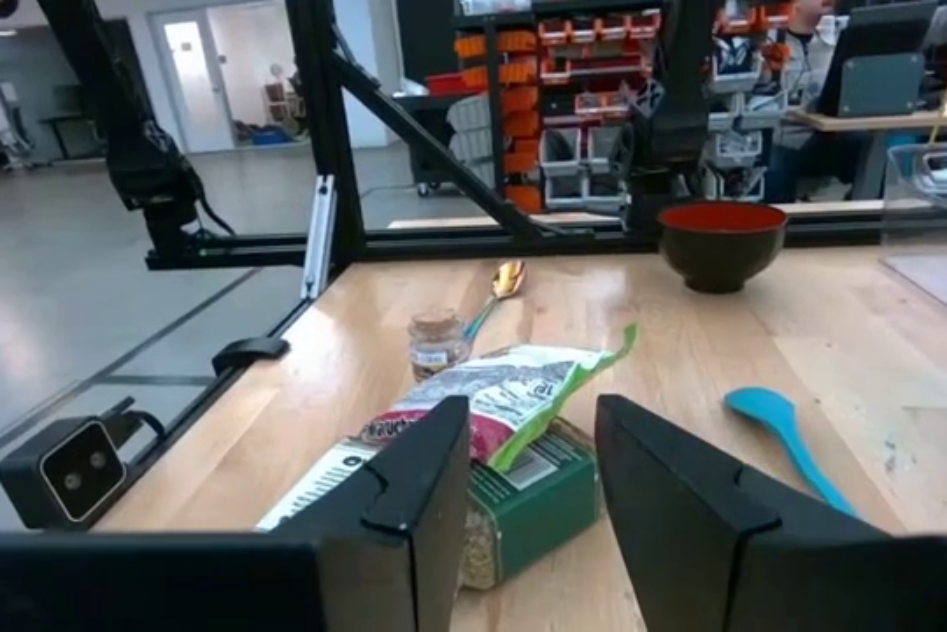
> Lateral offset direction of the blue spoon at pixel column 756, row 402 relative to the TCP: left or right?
right
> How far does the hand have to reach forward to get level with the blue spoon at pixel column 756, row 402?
8.3 inches
